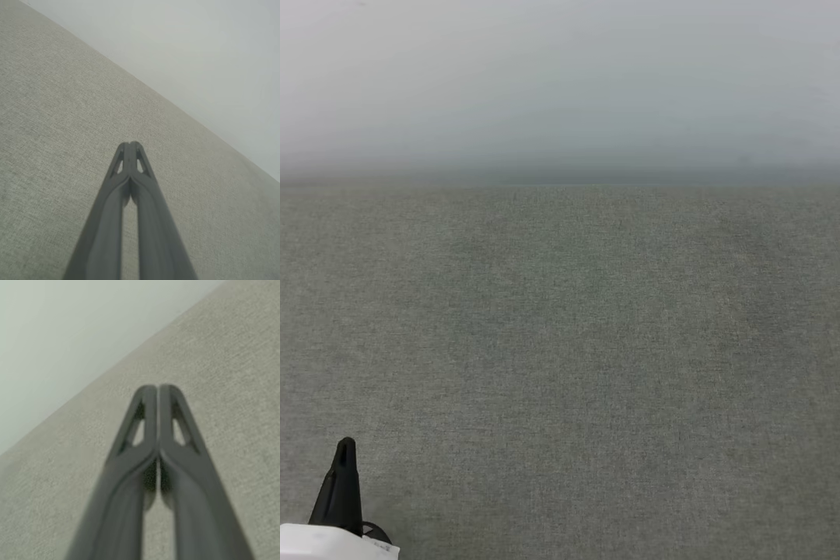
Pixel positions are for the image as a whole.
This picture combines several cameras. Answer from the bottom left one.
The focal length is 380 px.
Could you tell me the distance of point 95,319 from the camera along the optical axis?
0.675 metres

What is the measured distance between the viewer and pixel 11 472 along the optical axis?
0.527m

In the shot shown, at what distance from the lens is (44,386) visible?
781 mm

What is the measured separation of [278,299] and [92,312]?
416 mm

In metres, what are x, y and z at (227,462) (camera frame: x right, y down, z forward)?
(0.056, 0.027, 0.248)

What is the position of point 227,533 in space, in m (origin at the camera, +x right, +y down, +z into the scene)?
(0.014, 0.018, 0.063)

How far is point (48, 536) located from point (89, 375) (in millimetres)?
448

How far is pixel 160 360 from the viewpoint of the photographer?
0.408 m

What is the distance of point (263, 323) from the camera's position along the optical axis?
1.014 ft

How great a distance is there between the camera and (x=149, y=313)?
66.1 centimetres

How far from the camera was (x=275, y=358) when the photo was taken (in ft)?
0.890

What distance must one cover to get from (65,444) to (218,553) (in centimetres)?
40.0

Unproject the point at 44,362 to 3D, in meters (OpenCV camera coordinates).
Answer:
(-0.186, -0.114, 0.745)

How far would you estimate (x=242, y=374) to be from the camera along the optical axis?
28.8cm

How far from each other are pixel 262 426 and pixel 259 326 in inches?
4.22

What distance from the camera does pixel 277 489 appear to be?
8.35 inches

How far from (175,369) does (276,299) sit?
0.112 metres
